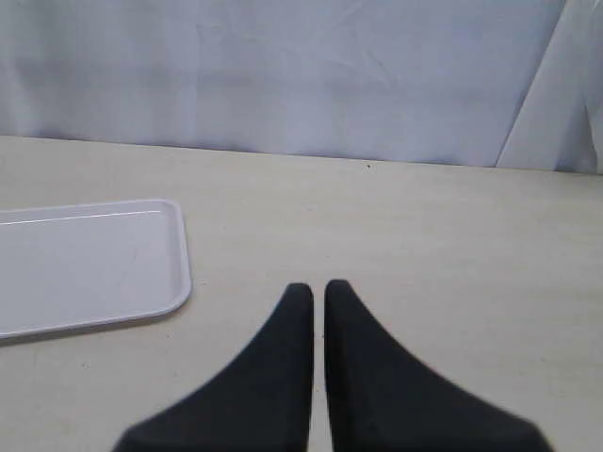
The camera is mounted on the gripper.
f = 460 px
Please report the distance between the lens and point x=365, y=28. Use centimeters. About 64.4 cm
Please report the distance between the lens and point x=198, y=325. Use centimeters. About 39.4 cm
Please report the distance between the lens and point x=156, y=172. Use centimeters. About 64.2 cm
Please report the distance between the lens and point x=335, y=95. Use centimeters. About 69.6 cm
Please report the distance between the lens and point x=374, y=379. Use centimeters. About 7.1 cm
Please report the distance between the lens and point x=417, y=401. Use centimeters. About 6.3 cm
